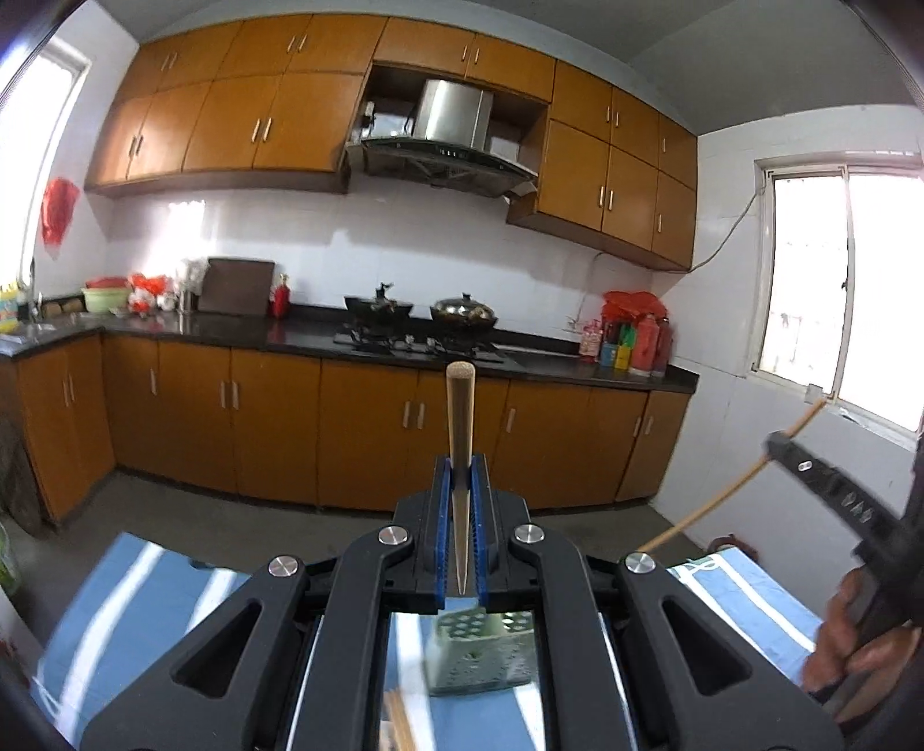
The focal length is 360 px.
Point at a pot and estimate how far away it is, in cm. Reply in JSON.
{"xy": [463, 313], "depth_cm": 154.1}
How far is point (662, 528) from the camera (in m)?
1.679
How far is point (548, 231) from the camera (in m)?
1.836
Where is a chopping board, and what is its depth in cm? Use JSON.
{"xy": [235, 285], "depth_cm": 153.0}
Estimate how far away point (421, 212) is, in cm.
173.3
